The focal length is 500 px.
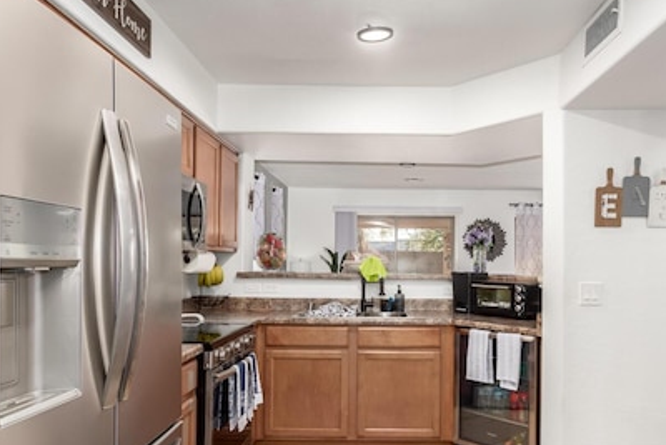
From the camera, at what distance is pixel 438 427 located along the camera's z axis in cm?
312

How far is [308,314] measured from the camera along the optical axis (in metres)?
3.50

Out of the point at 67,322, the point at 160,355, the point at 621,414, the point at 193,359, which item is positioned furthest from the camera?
the point at 621,414

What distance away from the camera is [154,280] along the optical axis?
1.39 m

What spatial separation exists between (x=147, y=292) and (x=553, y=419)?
229 centimetres

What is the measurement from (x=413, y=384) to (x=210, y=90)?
7.39 ft

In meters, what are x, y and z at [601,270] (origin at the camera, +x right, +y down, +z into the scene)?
(1.46, 0.26, 2.57)

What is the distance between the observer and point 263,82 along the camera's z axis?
3343mm

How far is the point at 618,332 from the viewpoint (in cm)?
253

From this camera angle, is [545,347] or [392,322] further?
[392,322]

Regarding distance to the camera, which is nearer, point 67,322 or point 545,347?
point 67,322

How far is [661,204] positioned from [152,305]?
254 centimetres

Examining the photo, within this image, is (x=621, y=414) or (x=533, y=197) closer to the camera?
(x=621, y=414)

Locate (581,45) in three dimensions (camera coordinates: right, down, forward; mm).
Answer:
(1224, -861, 2400)

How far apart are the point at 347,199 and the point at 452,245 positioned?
5.21 ft

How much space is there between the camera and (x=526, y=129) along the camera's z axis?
304 cm

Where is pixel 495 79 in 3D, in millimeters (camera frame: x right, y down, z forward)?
(993, -863, 3013)

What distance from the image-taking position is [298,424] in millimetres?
3202

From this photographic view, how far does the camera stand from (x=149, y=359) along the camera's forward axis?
4.46ft

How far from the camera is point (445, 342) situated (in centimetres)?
316

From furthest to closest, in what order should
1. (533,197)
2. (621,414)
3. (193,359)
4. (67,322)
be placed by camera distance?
(533,197) > (621,414) > (193,359) > (67,322)

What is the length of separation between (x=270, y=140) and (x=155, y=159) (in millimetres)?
2161

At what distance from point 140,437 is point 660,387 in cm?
255
